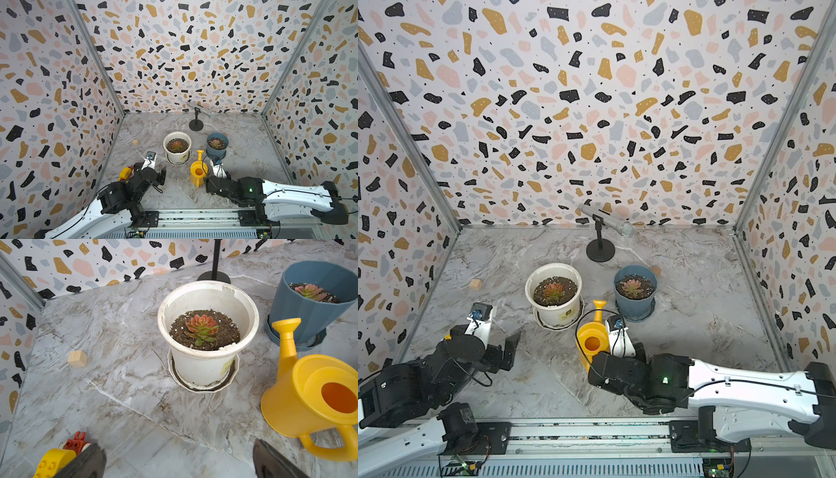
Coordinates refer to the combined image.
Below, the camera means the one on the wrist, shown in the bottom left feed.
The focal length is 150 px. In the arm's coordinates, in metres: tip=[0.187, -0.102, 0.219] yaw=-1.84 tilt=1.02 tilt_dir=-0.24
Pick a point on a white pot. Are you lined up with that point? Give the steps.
White pot: at (201, 367)
Spot straight below the gripper: (183, 458)
Error right in the picture: about 0.036 m
Error up in the picture: about 0.126 m
Picture right, in the arm's axes = (cos(yaw), sin(yaw)) = (cos(-1.84), sin(-1.84)) = (-0.266, -0.964)
Picture up, in the arm's axes = (-sin(yaw), cos(yaw)) = (0.964, -0.266)
Move = error right * picture right + error up * picture up = 0.036 * (-0.266, -0.964) + 0.126 * (0.964, -0.266) = (0.112, -0.068) m
Target = tip + move = (0.187, -0.102) + (0.112, -0.068) = (0.299, -0.170) m
Length of the move = sqrt(0.112^2 + (-0.068)^2) = 0.131 m
Lined up (within 0.02 m)? 0.131 >= 0.02, so no
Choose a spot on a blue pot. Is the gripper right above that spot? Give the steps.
Blue pot: at (306, 314)
Spot straight below the gripper: (183, 458)
Error right in the picture: about 0.241 m
Error up in the picture: about 0.220 m
Picture right, in the arm's axes = (cos(yaw), sin(yaw)) = (cos(-1.84), sin(-1.84)) = (-0.266, -0.964)
Picture up, in the arm's axes = (-sin(yaw), cos(yaw)) = (0.964, -0.266)
Move = error right * picture right + error up * picture up = 0.241 * (-0.266, -0.964) + 0.220 * (0.964, -0.266) = (0.148, -0.291) m
Target = tip + move = (0.187, -0.102) + (0.148, -0.291) = (0.335, -0.393) m
Length of the move = sqrt(0.148^2 + (-0.291)^2) = 0.326 m
Lined up (within 0.02 m)? 0.326 >= 0.02, so no
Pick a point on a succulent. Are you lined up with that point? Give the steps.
Succulent: at (201, 327)
Spot straight below the gripper: (183, 458)
Error right in the picture: about 0.039 m
Error up in the picture: about 0.191 m
Picture right, in the arm's axes = (cos(yaw), sin(yaw)) = (cos(-1.84), sin(-1.84)) = (-0.266, -0.964)
Picture up, in the arm's axes = (-sin(yaw), cos(yaw)) = (0.964, -0.266)
Move = error right * picture right + error up * picture up = 0.039 * (-0.266, -0.964) + 0.191 * (0.964, -0.266) = (0.174, -0.088) m
Target = tip + move = (0.187, -0.102) + (0.174, -0.088) = (0.361, -0.190) m
Length of the move = sqrt(0.174^2 + (-0.088)^2) = 0.195 m
Lined up (within 0.02 m)? 0.195 >= 0.02, so no
